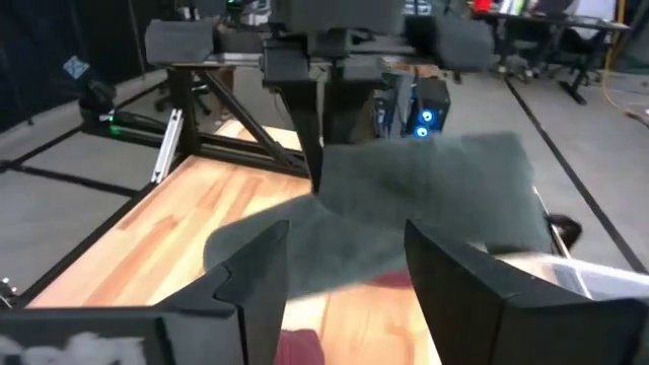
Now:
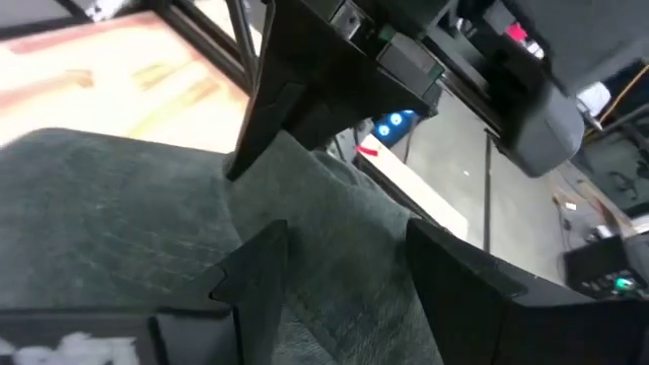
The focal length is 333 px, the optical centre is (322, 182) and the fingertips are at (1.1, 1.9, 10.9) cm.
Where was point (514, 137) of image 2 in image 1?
[440, 58]
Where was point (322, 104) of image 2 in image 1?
[335, 116]
